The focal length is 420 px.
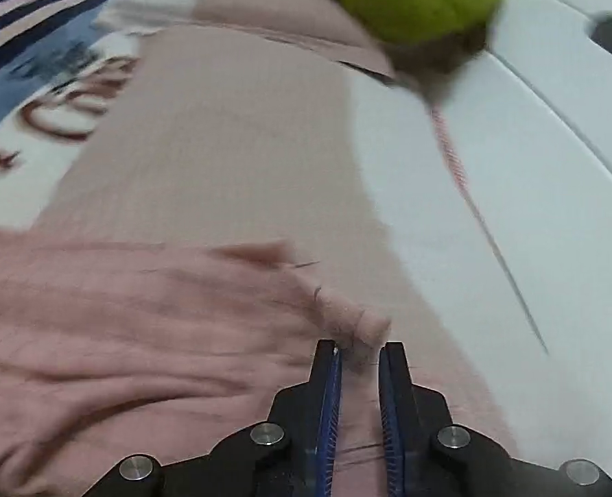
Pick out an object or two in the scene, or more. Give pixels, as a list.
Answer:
- pink ribbed pillow (125, 328)
- pants (57, 329)

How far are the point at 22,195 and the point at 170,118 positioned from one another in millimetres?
144

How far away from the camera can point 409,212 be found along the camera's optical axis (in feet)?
1.299

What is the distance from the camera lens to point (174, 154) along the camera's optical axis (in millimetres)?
312

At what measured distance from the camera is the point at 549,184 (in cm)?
40.5

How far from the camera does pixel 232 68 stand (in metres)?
0.424

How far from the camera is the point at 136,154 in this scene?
0.979ft

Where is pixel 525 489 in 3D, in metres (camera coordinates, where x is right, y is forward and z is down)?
(0.037, 0.057, 0.042)

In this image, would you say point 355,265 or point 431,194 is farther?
point 431,194

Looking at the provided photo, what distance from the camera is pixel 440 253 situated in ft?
1.201

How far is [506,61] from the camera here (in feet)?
1.662

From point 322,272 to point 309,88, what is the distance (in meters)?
0.261

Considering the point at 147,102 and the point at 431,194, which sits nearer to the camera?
the point at 147,102

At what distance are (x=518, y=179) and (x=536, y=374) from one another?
0.239 metres

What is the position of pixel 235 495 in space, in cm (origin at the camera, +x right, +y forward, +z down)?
(-1.3, 6.3, 4.2)

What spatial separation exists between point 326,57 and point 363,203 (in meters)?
0.269

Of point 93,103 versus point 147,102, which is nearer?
point 147,102

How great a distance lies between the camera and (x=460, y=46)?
22.06 inches
